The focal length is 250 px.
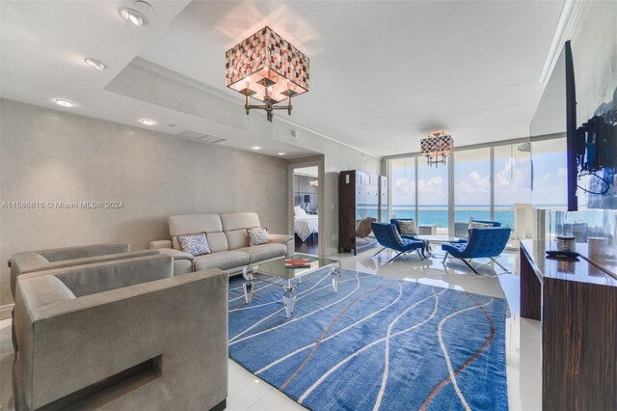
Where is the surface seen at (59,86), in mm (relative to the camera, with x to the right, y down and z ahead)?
(-2450, -1171, 2488)

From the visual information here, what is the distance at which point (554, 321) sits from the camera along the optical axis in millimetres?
1214

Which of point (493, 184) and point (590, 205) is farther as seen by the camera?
point (493, 184)

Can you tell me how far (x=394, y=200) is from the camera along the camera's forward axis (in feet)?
27.2

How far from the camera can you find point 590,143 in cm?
146

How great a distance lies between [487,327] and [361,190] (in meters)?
4.13

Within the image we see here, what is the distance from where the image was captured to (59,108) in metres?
3.03

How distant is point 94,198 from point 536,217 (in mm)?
6869

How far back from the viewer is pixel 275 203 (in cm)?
604

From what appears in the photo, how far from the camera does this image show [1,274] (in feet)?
8.95

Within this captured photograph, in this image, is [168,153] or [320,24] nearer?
[320,24]

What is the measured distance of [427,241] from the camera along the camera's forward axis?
204 inches

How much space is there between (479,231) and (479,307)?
1602 millimetres

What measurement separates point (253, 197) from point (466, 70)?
166 inches

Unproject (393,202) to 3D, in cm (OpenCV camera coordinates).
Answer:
(281, -11, 833)

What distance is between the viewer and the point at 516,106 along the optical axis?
4.05 metres

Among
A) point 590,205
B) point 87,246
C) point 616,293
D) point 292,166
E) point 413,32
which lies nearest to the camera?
point 616,293

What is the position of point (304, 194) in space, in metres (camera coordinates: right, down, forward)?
(-0.17, -0.43, 9.81)

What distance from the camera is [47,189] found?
118 inches

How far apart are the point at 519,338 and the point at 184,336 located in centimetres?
277

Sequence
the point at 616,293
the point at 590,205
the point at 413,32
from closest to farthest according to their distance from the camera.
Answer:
1. the point at 616,293
2. the point at 590,205
3. the point at 413,32

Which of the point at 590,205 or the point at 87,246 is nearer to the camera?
the point at 590,205

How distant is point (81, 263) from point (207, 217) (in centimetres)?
237
